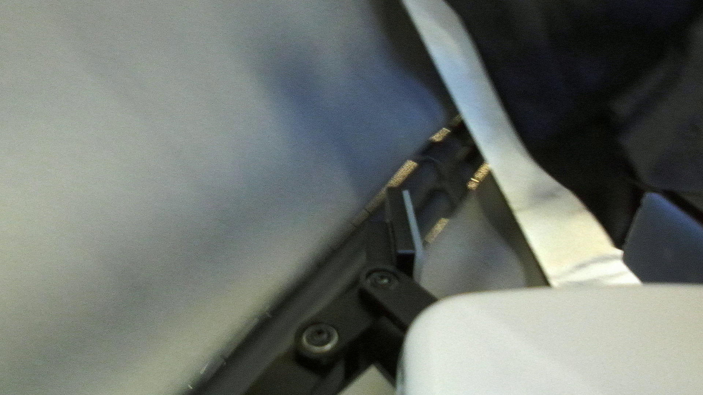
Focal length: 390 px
Query: the pale metallic strip at <505, 154> vs the point at <550, 349>, which is further away
Result: pale metallic strip at <505, 154>
Query: Taking depth into account, what's the distance between the point at <193, 110> and the pale metallic strip at <505, 154>, in millimeters? Digits only.
Result: 178
Query: Please report the distance between the lens and the point at <629, 251>. (in millimeters) Digits only.
Result: 147
Query: Tell me the distance from the viewpoint to the point at <374, 206>. (in millimeters) Digits only.
Result: 215
Query: How far is the point at <101, 56> from the point at <550, 349>, in millimeters? Digits only.
Result: 180
Query: the point at <472, 157> or the point at <193, 110> nearer to camera
Result: point at <193, 110>
Query: What distance is the point at <101, 56> from the camera at, in millimeters? Digits only.
Result: 156
